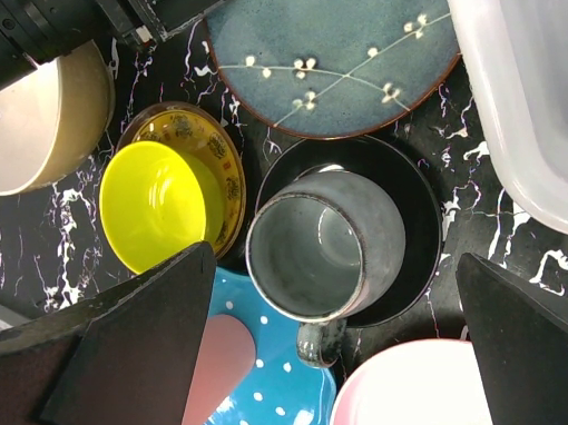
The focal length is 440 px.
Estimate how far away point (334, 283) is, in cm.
32.4
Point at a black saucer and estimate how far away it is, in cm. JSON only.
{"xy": [368, 157], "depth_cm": 31.1}
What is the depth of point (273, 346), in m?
0.375
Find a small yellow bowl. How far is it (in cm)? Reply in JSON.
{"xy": [159, 194], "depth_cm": 39.4}
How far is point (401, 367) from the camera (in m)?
0.328
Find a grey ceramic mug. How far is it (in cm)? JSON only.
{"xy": [325, 244], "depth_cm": 34.7}
